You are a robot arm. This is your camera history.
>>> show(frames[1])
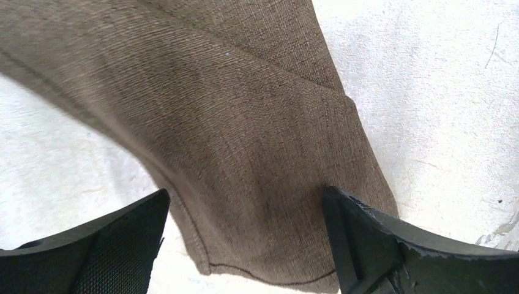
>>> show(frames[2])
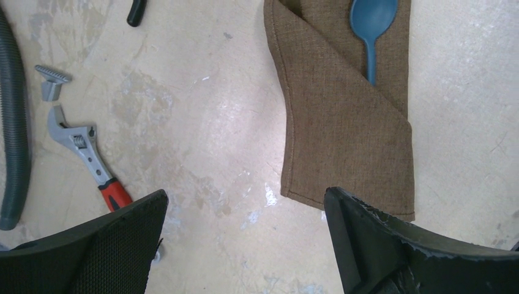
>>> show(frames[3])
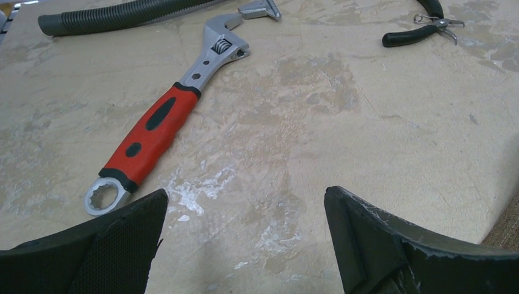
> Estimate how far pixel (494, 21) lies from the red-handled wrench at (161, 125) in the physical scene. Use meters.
0.374 m
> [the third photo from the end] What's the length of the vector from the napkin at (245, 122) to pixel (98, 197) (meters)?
0.101 m
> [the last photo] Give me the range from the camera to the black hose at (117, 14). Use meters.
0.309 m
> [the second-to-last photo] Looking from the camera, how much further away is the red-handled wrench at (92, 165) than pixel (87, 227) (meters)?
0.270 m
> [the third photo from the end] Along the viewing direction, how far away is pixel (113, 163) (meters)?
0.150 m
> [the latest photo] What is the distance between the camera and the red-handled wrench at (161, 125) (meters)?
0.223 m
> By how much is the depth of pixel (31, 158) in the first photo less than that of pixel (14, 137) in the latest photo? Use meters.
0.102 m
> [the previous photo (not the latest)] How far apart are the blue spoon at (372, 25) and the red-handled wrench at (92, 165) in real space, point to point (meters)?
0.380 m
